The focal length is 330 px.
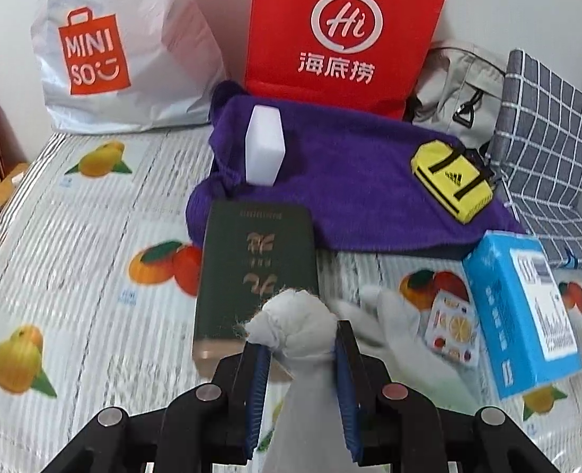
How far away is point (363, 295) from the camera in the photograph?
0.914 ft

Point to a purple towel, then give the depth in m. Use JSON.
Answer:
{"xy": [358, 192], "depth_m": 0.355}

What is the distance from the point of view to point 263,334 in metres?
0.11

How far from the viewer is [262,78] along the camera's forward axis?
391 mm

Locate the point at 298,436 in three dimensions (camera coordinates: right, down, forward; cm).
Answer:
(0.2, 7.0, 9.9)

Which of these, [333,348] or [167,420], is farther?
[333,348]

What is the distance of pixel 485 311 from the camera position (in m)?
0.27

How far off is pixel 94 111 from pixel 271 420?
0.38 m

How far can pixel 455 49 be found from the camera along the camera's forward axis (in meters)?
0.36

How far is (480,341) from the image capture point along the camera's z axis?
26.9cm

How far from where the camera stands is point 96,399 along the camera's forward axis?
7.40 inches

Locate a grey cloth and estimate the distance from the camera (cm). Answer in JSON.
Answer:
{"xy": [300, 410], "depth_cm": 10.2}

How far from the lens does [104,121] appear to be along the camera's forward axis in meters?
0.34

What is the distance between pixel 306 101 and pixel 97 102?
267mm

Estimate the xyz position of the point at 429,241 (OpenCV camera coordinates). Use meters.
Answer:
(0.128, 0.004, 0.282)

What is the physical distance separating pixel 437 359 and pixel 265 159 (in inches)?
9.41

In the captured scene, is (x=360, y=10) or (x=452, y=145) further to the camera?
(x=452, y=145)

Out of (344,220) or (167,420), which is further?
(344,220)

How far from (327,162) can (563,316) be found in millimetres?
315
